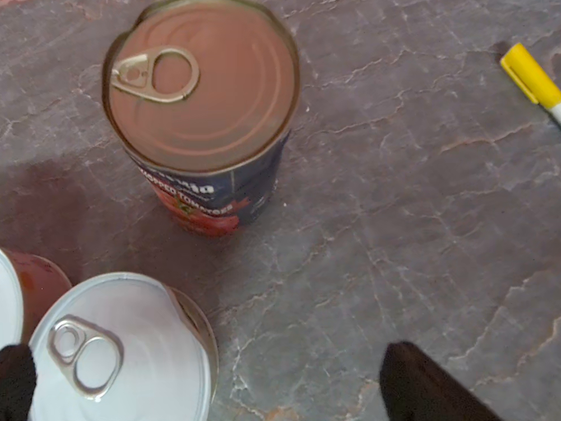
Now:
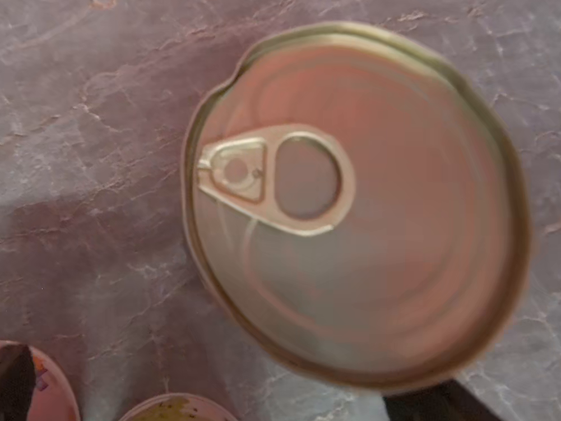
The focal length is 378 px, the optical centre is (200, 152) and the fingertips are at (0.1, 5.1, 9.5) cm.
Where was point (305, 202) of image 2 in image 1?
[170, 85]
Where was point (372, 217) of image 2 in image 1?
[208, 89]
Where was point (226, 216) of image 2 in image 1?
[127, 98]
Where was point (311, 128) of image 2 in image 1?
[175, 46]
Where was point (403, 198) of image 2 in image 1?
[227, 77]
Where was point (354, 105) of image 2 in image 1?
[203, 32]
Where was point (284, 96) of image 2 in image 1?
[164, 33]
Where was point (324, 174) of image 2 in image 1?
[183, 70]
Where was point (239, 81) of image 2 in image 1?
[138, 27]
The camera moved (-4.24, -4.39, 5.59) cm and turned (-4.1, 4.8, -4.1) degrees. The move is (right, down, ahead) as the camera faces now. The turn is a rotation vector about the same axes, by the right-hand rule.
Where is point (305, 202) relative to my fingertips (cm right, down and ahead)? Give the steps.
Match in image 1: (170, 85)
Lens distortion: small
With the camera's turn undone = (170, 85) rotated by (4.1, -4.8, 4.1) degrees = (143, 53)
Disparity in x = 143 − 305 = -162 px
Pixels from centre = 143 − 200 = -57 px
Depth = (focal length × move right − pixels from centre × move ahead) / disparity = (378 × (-4.24) − (-57) × 5.59) / (-162) = (-1602.72 − (-318.63)) / (-162) = -1284.09 / (-162) = 7.9 cm
Right of the camera = (x − centre x) × depth / focal length = (305 − 200) × 7.9 / 378 = 2.2 cm
Down from the camera = (y − centre y) × depth / focal length = (202 − 152) × 7.9 / 378 = 1.0 cm
Offset = (right, down, depth) − fingertips = (2.2, 1.0, 7.9) − (0.1, 5.1, 9.5) = (2.1, -4.1, -1.6) cm
Would the fingertips close on that exact spot? no
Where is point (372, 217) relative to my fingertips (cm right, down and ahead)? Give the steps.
Match in image 1: (208, 89)
Lens distortion: small
With the camera's turn undone = (208, 89) rotated by (4.1, -4.8, 4.1) degrees = (182, 60)
Disparity in x = 182 − 372 = -190 px
Pixels from centre = 182 − 200 = -18 px
Depth = (focal length × move right − pixels from centre × move ahead) / disparity = (378 × (-4.24) − (-18) × 5.59) / (-190) = (-1602.72 − (-100.62)) / (-190) = -1502.1 / (-190) = 7.9 cm
Right of the camera = (x − centre x) × depth / focal length = (372 − 200) × 7.9 / 378 = 3.6 cm
Down from the camera = (y − centre y) × depth / focal length = (217 − 152) × 7.9 / 378 = 1.4 cm
Offset = (right, down, depth) − fingertips = (3.6, 1.4, 7.9) − (0.1, 5.1, 9.5) = (3.5, -3.7, -1.6) cm
Would the fingertips close on that exact spot? no
